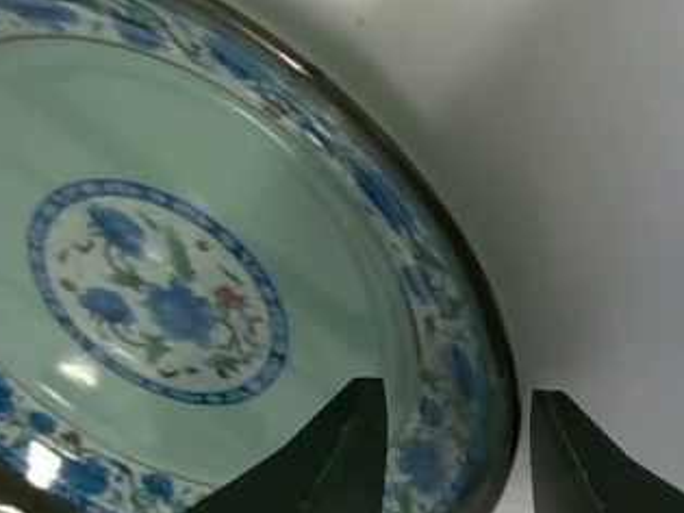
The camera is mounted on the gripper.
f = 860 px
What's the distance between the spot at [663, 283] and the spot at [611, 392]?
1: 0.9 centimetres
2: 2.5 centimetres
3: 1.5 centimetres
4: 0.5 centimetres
2
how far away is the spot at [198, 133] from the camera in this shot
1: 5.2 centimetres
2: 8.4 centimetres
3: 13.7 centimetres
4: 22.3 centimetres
3
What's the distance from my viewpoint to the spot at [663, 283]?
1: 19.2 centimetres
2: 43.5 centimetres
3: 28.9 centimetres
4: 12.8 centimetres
4
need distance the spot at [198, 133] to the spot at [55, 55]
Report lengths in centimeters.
2.4 centimetres.
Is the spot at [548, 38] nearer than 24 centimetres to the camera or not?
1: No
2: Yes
2
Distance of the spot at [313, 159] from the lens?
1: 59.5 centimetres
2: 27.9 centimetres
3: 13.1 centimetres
3
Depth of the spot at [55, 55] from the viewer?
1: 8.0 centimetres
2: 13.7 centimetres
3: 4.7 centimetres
2
